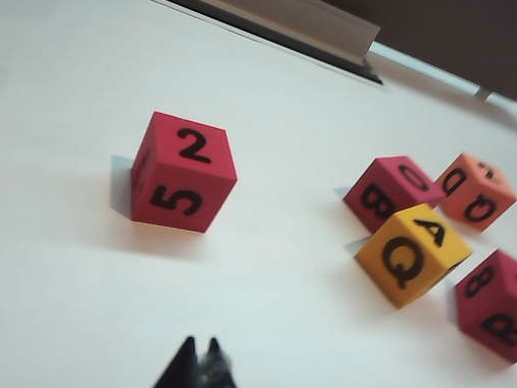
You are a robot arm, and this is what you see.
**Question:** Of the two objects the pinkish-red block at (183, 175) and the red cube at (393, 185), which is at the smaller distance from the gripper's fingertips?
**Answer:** the pinkish-red block

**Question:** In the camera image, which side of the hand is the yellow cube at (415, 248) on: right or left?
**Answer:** right

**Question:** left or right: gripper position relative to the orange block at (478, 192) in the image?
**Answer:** left

